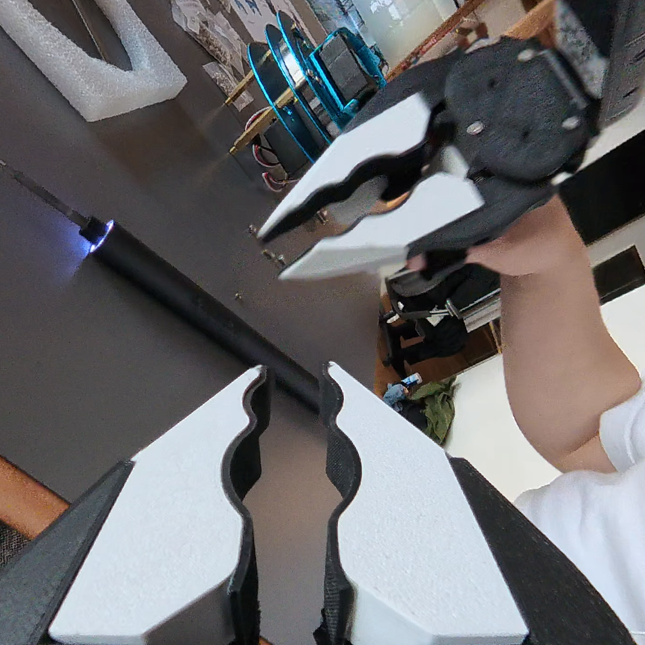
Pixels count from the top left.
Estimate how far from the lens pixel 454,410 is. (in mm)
Approximately 3481 mm.

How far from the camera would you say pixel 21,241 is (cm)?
Approximately 17.2 cm.

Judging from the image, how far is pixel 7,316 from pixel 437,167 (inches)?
Approximately 8.7 in.

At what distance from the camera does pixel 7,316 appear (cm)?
Approximately 15.0 cm.

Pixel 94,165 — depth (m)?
Approximately 0.231 m.

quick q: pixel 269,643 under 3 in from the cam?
No.

